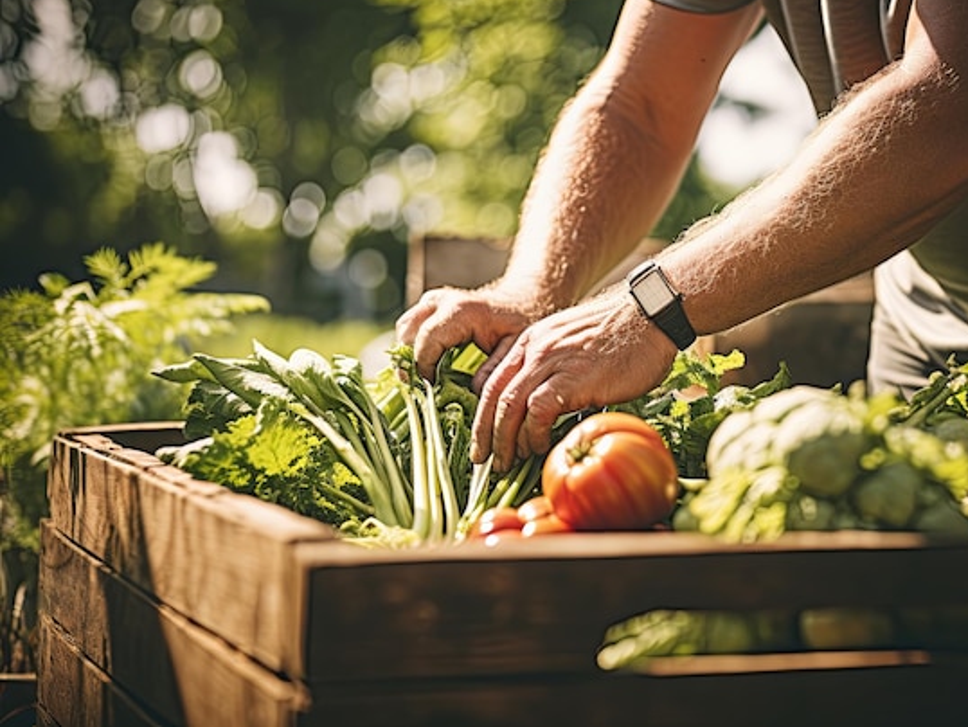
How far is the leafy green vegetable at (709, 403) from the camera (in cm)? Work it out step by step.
Edge pixels: (785, 363), (679, 475)
Real size ≈ 30.6 cm
Apparent size = √((785 − 679)² + (475 − 363)²) = 154 px
Focal length ≈ 1340 px
Depth = focal length × real size ÷ apparent size = 1340 × 30.6 ÷ 154 = 266.3 cm
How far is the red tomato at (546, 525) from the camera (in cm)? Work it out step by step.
Edge pixels: (521, 532), (570, 527)
Real size ≈ 7.8 cm
Apparent size = √((570 − 521)² + (532 − 527)²) = 49 px
Depth = focal length × real size ÷ apparent size = 1340 × 7.8 ÷ 49 = 213.3 cm
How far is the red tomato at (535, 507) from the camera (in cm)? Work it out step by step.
Edge pixels: (517, 513), (551, 504)
Real size ≈ 5.7 cm
Apparent size = √((551 − 517)² + (513 − 504)²) = 35 px
Depth = focal length × real size ÷ apparent size = 1340 × 5.7 ÷ 35 = 218.2 cm
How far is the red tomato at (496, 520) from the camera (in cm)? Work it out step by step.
Edge pixels: (469, 532), (524, 523)
Real size ≈ 9.1 cm
Apparent size = √((524 − 469)² + (532 − 523)²) = 56 px
Depth = focal length × real size ÷ apparent size = 1340 × 9.1 ÷ 56 = 217.8 cm
